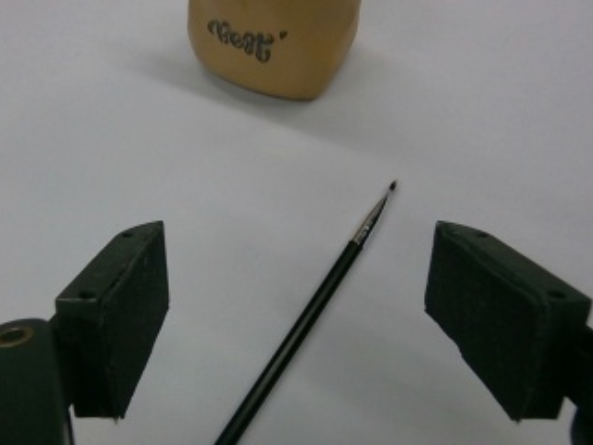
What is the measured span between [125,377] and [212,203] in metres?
0.106

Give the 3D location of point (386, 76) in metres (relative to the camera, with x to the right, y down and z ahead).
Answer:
(0.046, -0.076, 0.214)

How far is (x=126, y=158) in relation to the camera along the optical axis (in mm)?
181

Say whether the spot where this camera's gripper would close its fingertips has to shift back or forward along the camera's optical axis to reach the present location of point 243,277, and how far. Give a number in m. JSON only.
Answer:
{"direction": "forward", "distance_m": 0.042}

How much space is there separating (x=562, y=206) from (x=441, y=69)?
91mm

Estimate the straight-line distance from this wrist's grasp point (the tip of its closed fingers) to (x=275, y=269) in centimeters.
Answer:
4.7

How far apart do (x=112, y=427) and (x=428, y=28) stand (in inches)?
9.79

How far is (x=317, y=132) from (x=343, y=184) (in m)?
0.032

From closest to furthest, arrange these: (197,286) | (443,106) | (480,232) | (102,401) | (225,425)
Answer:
(102,401)
(480,232)
(225,425)
(197,286)
(443,106)

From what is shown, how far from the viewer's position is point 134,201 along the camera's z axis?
6.68 inches

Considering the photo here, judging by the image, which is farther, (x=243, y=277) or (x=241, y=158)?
(x=241, y=158)

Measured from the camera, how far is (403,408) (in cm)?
13.5

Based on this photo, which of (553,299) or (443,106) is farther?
(443,106)

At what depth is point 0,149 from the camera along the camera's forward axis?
18.1cm

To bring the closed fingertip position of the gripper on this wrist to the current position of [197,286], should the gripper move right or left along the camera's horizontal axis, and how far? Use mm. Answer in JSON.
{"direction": "left", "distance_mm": 37}

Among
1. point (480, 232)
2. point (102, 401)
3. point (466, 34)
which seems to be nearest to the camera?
point (102, 401)

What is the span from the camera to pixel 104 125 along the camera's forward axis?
7.51 inches

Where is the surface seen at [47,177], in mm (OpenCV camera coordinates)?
(-114, -21, 174)

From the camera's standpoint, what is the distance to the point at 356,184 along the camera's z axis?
0.179m

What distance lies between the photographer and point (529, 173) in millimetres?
185

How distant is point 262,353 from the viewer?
0.462 feet

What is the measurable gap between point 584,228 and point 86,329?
0.612 feet

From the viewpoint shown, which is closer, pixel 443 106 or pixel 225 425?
pixel 225 425

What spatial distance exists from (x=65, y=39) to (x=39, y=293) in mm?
158

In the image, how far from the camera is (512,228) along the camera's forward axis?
17.1cm

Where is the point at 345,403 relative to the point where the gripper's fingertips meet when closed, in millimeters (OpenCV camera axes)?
(17, 53, 22)

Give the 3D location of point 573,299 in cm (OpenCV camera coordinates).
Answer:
(4.5, 1.3, 7.0)
